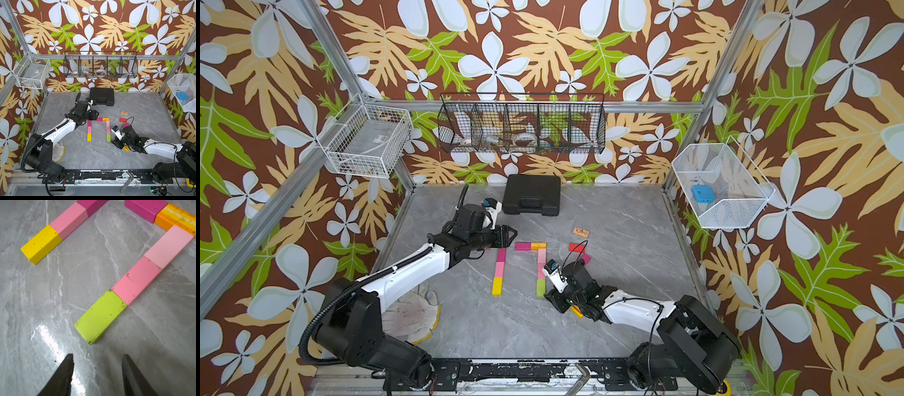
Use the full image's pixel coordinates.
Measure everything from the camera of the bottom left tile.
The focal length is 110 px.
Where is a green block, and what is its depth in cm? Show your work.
Pixel: (100, 316)
Opposite edges: (81, 336), (119, 297)
Size in the image = √((119 − 81)² + (336 − 297)²) = 54 px
True size ≈ 6.1 cm
Distance from the camera = focal length × true size ÷ size in the image = 110 × 6.1 ÷ 54 = 12.4 cm
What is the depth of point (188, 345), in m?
0.121
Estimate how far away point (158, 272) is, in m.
0.133
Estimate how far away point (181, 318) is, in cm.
12.9
